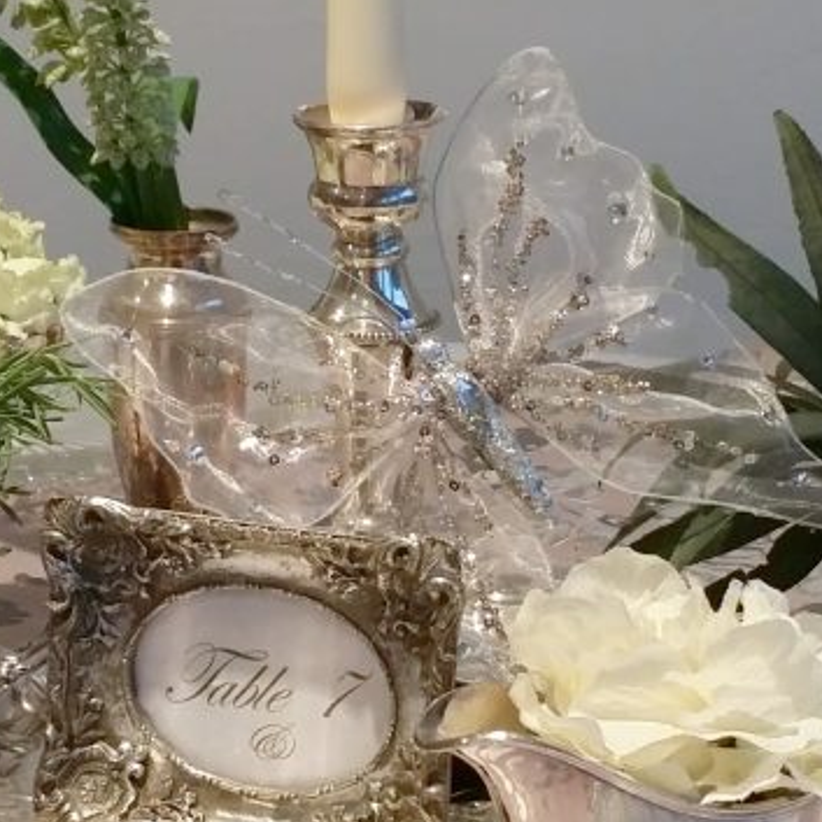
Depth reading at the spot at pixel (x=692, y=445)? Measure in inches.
roughly 44 in
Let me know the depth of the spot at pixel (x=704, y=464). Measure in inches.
roughly 44 in
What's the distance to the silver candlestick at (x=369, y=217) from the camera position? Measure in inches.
roughly 44 in
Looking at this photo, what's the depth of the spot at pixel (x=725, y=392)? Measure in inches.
roughly 44 in
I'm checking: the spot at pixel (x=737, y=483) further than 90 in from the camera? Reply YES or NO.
NO
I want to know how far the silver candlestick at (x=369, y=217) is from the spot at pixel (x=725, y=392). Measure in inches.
roughly 5 in
